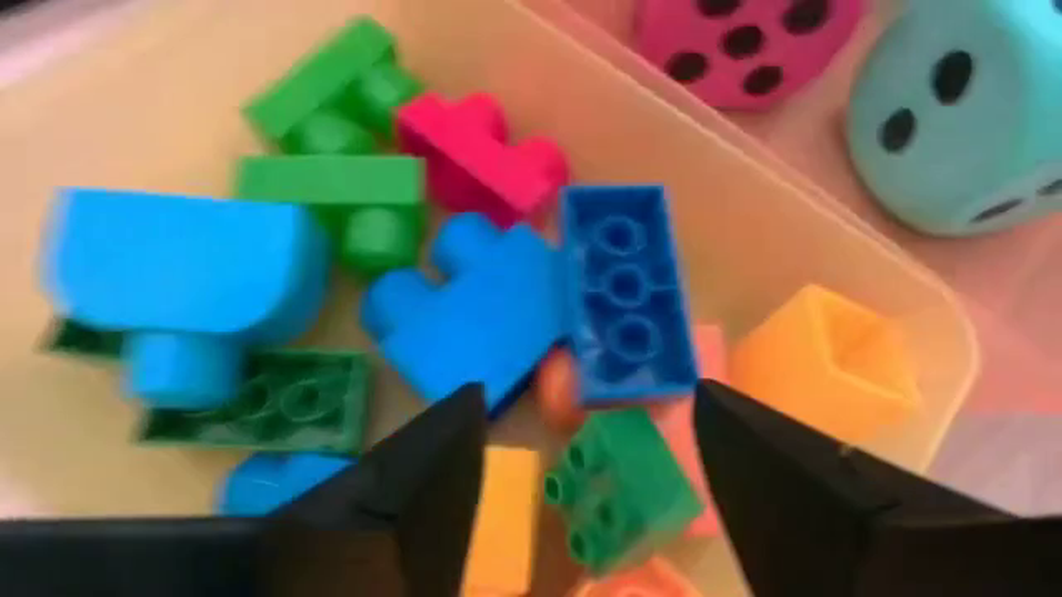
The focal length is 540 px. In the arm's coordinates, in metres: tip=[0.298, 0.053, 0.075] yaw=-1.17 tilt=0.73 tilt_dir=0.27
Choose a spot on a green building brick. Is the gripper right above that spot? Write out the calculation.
Green building brick: at (621, 495)
Where the gripper would land: (538, 447)
Offset right in the picture: about 0.015 m
Offset up in the picture: about -0.017 m
Picture right, in the arm's axes = (cos(yaw), sin(yaw)) = (cos(-1.17), sin(-1.17)) = (0.390, -0.921)
Picture up, in the arm's axes = (-sin(yaw), cos(yaw)) = (0.921, 0.390)
Move = offset right * picture right + offset up * picture up = 0.015 * (0.390, -0.921) + (-0.017) * (0.921, 0.390) = (-0.010, -0.020) m
New position = tip + move = (0.298, 0.053) + (-0.010, -0.020) = (0.288, 0.033) m
Length of the move = sqrt((-0.010)^2 + (-0.020)^2) = 0.022 m
Lined up (within 0.02 m)? 0.022 >= 0.02, so no
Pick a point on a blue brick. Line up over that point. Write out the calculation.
Blue brick: at (624, 300)
Where the gripper would land: (538, 447)
Offset right in the picture: about 0.021 m
Offset up in the picture: about 0.038 m
Picture right, in the arm's axes = (cos(yaw), sin(yaw)) = (cos(-1.17), sin(-1.17)) = (0.390, -0.921)
Picture up, in the arm's axes = (-sin(yaw), cos(yaw)) = (0.921, 0.390)
Move = offset right * picture right + offset up * picture up = 0.021 * (0.390, -0.921) + 0.038 * (0.921, 0.390) = (0.043, -0.005) m
New position = tip + move = (0.298, 0.053) + (0.043, -0.005) = (0.341, 0.048) m
Length of the move = sqrt(0.043^2 + (-0.005)^2) = 0.043 m
Lined up already (within 0.02 m)? 0.043 >= 0.02, so no
